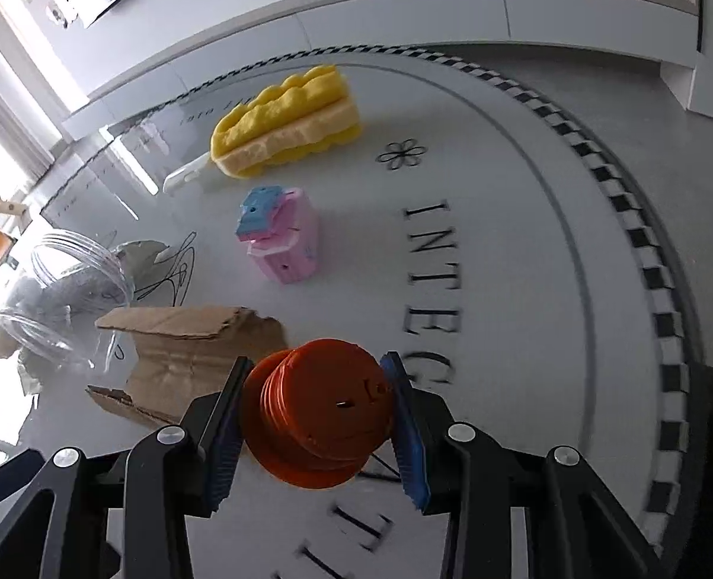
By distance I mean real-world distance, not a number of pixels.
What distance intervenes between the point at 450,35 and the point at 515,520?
1149mm

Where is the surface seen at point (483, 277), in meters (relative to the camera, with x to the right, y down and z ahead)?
(0.057, -0.005, 0.158)

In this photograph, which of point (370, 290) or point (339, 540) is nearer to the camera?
point (339, 540)

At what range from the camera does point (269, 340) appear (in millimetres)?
149

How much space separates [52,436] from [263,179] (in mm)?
244

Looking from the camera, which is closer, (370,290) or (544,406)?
(544,406)

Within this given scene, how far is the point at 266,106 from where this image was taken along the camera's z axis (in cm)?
21.2

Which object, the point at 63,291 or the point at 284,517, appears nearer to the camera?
the point at 284,517

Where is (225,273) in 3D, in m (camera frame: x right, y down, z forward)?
(-0.077, -0.009, 0.206)

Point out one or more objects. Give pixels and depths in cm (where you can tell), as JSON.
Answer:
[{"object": "cardboard", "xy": [193, 349]}, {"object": "round white table", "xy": [524, 230], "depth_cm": 16.5}]

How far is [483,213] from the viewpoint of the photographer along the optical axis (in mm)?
178

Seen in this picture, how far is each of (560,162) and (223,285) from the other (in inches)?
8.33

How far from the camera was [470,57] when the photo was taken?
111.4 centimetres

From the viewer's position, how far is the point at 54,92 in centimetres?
205.4

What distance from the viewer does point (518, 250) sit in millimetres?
160

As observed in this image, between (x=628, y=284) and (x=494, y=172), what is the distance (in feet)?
0.32

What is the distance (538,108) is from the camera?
213mm

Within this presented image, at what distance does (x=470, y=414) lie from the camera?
127mm
